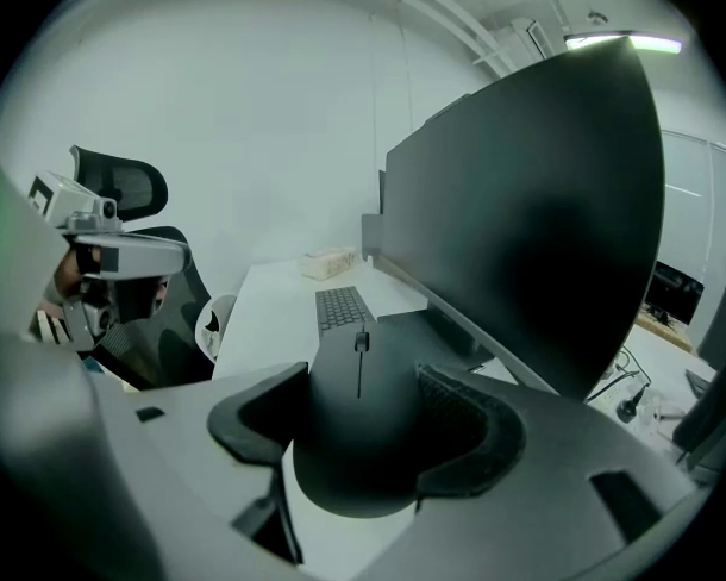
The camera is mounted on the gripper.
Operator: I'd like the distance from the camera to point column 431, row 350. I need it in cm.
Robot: 33.4 cm
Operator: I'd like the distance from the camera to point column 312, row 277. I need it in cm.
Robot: 72.7 cm
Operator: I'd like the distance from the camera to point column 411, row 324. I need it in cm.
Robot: 42.0 cm
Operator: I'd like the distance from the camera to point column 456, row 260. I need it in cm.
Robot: 23.6 cm
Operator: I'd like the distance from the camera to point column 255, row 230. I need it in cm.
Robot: 88.3 cm
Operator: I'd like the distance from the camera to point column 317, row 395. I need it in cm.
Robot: 9.5 cm
